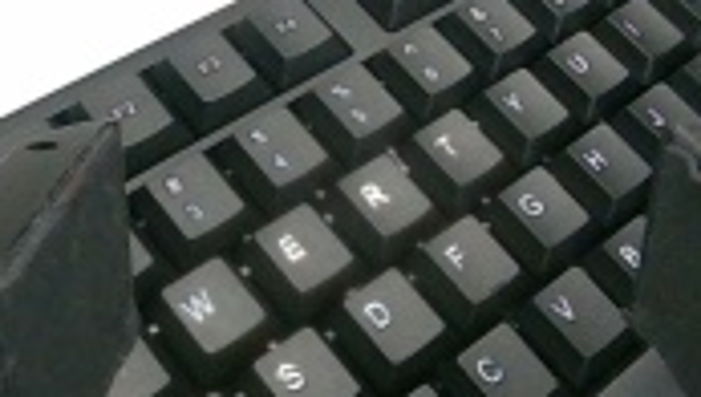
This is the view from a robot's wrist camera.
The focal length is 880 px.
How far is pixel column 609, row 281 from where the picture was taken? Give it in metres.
0.163 metres
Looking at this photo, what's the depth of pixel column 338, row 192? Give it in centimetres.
16.1 centimetres
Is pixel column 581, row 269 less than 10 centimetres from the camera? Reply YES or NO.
NO
